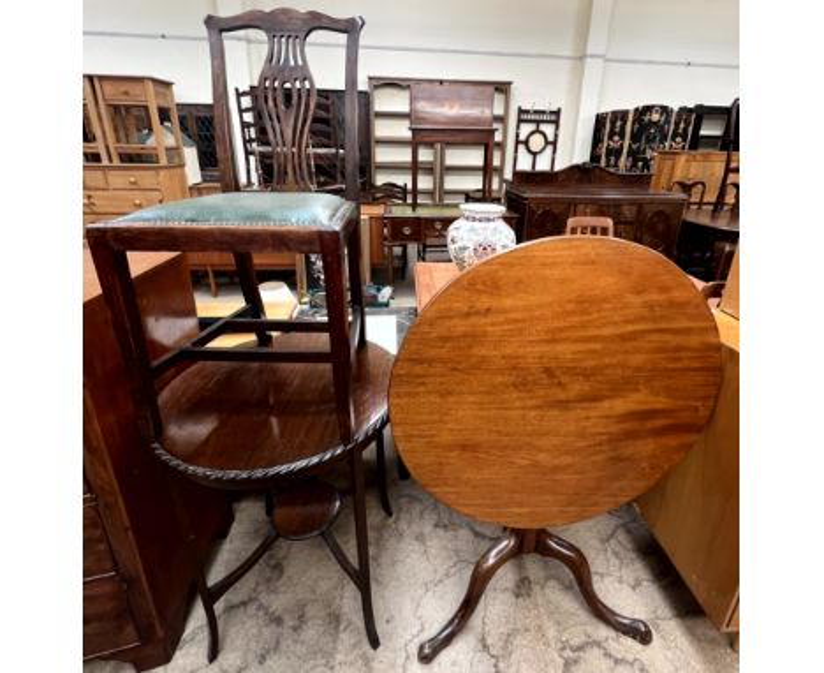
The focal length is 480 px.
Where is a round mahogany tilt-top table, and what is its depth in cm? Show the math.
Pixel: (551, 395)
Edge pixels: (418, 656), (647, 251)
Span in pixels = sqrt((647 - 418)^2 + (656 - 251)^2) = 465 px
True span ≈ 99.3 cm
Depth = focal length * true span / span in pixels = 480 * 99.3 / 465 = 102.5 cm
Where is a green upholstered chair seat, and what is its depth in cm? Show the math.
Pixel: (252, 210)
Edge pixels: (118, 219), (353, 208)
Span in pixels = sqrt((353 - 118)^2 + (219 - 208)^2) = 235 px
True span ≈ 49.7 cm
Depth = focal length * true span / span in pixels = 480 * 49.7 / 235 = 101.5 cm
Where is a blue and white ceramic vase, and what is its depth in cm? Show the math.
Pixel: (479, 233)
Edge pixels: (449, 256), (504, 210)
Span in pixels = sqrt((504 - 449)^2 + (256 - 210)^2) = 72 px
True span ≈ 24.7 cm
Depth = focal length * true span / span in pixels = 480 * 24.7 / 72 = 164.7 cm
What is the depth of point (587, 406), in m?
1.04
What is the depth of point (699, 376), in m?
1.05
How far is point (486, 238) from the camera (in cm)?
164.2
